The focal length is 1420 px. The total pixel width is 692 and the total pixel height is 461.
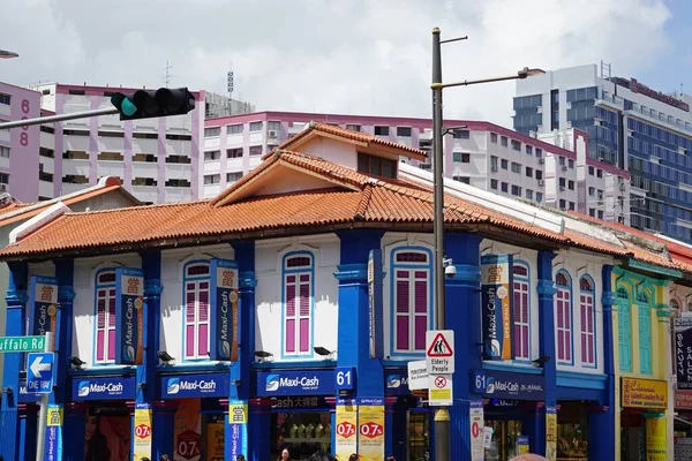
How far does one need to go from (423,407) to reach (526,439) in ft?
11.1

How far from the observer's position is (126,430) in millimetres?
42062

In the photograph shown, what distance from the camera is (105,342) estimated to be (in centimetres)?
3988

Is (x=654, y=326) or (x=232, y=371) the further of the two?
(x=654, y=326)

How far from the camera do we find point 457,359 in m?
35.1

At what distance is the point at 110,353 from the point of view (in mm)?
39719

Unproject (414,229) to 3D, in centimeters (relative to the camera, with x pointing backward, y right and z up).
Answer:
(-3516, 170, 1)

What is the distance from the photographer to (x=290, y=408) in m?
37.2

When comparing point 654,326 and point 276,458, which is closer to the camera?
point 276,458

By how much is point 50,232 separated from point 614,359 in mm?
17228

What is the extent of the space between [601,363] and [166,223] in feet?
43.6

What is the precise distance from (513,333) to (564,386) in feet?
15.5

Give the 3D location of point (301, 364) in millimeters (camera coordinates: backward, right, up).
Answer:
(-36031, -1128, -3414)

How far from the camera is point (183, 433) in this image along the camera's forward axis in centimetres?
4012

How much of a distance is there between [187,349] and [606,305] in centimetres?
1252

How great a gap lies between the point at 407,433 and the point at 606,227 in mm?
12036

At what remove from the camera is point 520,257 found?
38125 millimetres

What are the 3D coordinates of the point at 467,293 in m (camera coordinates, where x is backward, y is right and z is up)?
(-35.38, 3.04, -1.57)

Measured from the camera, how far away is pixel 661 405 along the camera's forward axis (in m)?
44.1

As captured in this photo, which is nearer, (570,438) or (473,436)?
(473,436)

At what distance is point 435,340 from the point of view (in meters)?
25.0
